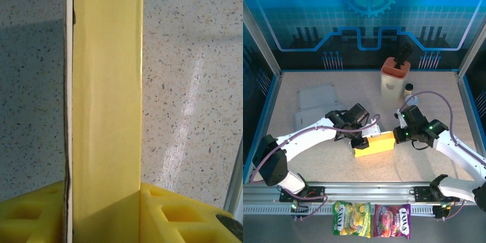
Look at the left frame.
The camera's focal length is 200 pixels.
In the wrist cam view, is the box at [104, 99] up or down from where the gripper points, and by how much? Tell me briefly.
4.6 centimetres up in the tool frame.
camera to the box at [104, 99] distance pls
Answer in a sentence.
It's 7.3 centimetres away.
